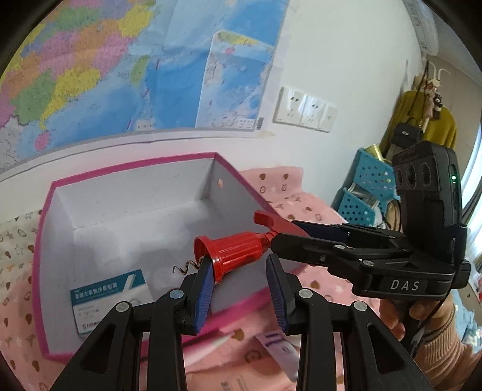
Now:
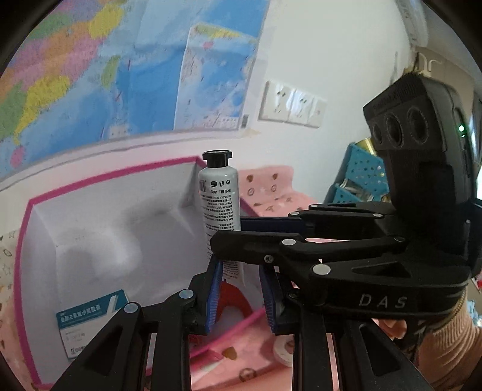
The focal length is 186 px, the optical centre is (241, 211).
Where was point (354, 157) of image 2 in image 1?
[362, 162]
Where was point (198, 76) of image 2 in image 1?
[220, 79]
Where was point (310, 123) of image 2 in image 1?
[320, 128]
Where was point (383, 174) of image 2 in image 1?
[389, 181]
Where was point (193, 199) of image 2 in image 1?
[210, 192]
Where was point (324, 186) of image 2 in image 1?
[332, 188]
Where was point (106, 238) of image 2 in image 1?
[125, 224]
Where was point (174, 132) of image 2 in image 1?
[195, 129]
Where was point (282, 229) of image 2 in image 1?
moved
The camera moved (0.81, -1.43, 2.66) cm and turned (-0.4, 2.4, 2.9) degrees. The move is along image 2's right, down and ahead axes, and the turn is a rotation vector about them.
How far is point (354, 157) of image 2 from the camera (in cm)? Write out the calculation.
Match in image 1: (362, 162)
Lens distortion: too large to triangulate
Depth ~ 70.2 cm
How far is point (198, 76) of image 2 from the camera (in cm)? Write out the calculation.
Match in image 1: (220, 79)
Lens distortion: too large to triangulate
Depth ~ 22.4 cm
